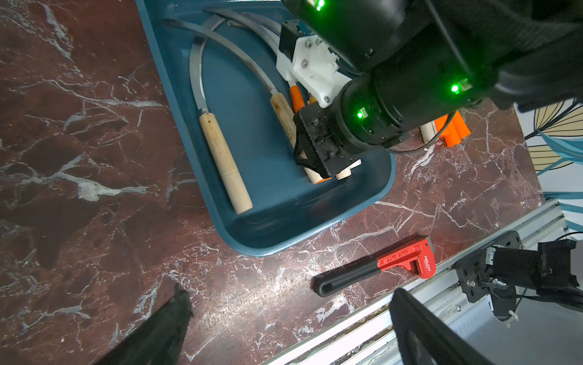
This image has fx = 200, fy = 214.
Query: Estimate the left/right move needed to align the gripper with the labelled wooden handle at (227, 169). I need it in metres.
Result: Should be 0.078 m to the left.
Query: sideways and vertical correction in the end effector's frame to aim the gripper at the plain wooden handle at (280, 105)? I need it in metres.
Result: To line the gripper up with the plain wooden handle at (280, 105) in its own frame, it should move 0.014 m to the left and 0.048 m up.
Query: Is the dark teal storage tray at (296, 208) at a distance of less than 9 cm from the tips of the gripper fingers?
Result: Nope.
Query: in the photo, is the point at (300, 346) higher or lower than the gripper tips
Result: In the photo, the point at (300, 346) appears lower than the gripper tips.
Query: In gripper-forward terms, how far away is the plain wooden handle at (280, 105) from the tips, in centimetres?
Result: Roughly 23.9 cm ahead of the tips.
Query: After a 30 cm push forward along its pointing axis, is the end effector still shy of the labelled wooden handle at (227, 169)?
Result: Nope.
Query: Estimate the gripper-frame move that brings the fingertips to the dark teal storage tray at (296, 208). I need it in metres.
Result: It's 0.009 m to the right, 0.077 m down and 0.185 m forward.
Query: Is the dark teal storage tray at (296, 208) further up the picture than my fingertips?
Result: Yep.
